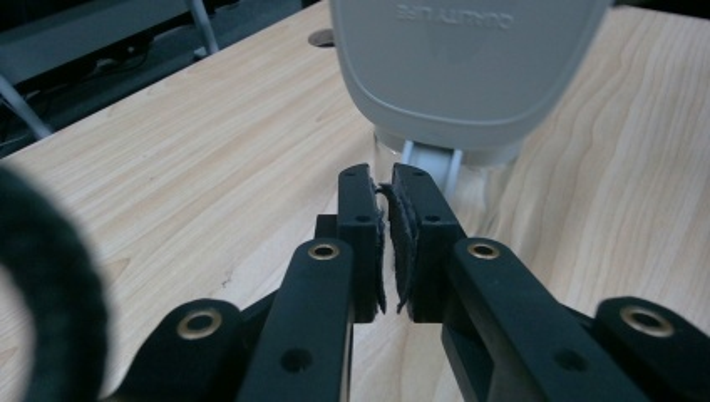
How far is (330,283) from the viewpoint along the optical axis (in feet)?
0.22

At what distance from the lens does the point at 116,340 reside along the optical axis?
0.637 ft

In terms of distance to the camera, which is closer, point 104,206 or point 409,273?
point 409,273

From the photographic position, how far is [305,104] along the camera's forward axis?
33.1 centimetres

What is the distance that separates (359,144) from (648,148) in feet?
0.71

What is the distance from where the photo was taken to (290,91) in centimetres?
34.8

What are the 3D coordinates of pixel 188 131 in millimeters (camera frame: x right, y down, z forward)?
(-145, -61, 315)

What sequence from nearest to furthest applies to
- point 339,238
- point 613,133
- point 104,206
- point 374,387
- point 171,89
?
point 339,238 < point 374,387 < point 104,206 < point 613,133 < point 171,89

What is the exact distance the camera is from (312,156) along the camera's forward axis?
0.28 meters

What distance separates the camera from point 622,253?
8.35 inches

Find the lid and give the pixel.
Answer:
(464, 67)

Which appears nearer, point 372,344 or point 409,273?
point 409,273

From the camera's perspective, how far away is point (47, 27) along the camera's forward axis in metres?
1.21

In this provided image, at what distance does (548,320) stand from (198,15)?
68.80 inches

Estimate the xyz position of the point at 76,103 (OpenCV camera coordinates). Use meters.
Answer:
(-1.210, -0.426, 1.562)

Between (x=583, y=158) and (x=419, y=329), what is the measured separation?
0.604 ft

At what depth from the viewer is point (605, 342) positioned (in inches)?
2.25

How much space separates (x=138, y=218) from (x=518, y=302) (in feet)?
0.85
